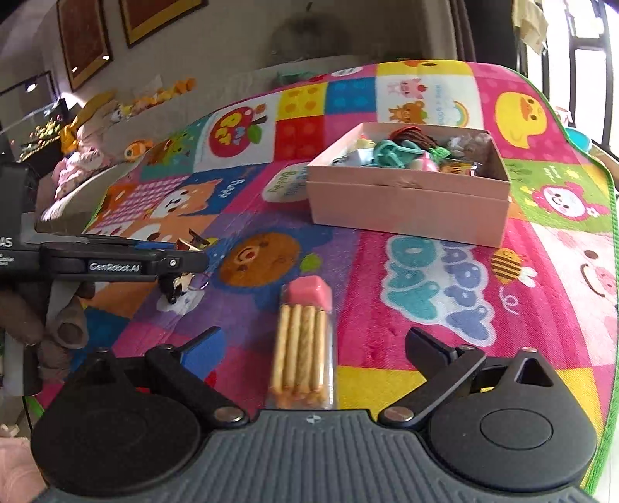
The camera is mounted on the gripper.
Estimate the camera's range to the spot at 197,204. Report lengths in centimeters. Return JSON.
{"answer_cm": 42.8}
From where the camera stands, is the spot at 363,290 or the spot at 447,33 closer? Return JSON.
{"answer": "spot at 363,290"}
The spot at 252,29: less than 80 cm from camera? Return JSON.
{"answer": false}
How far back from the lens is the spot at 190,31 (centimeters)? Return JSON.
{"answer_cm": 112.9}
